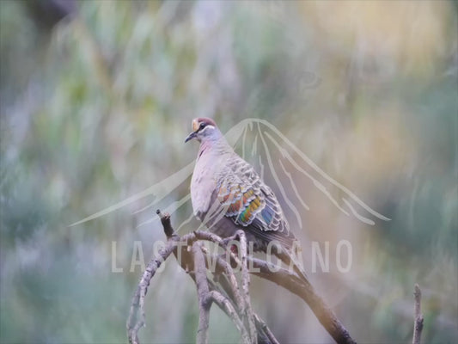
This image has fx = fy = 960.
Q1. width check, the perched bird at [236, 195] vs 0.25 feet: is it wider
Yes or no?
A1. yes

Q2. what is distance of the perched bird at [236, 195] to the camera
In feet, please. Round it.
A2. ~5 feet

Q3. Length of the perched bird at [236, 195] (feet)? Round it.
A3. ~1 foot

